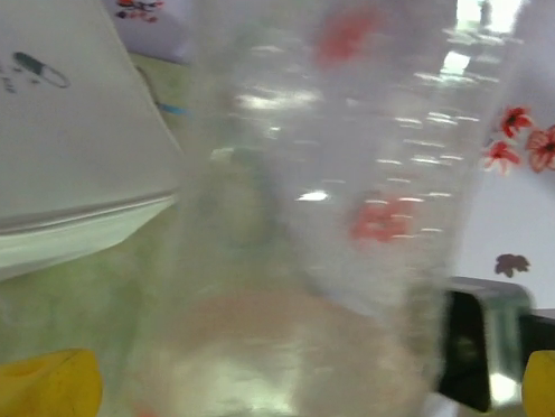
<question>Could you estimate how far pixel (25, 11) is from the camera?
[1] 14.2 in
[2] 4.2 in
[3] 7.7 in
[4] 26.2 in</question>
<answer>[1]</answer>
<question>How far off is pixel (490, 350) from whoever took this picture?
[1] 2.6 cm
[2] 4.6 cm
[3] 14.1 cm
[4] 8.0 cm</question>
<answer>[3]</answer>
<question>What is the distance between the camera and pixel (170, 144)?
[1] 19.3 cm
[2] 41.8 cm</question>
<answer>[2]</answer>
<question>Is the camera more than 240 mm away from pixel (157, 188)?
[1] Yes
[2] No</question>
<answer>[1]</answer>
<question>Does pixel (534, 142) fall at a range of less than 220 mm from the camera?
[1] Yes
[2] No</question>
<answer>[2]</answer>
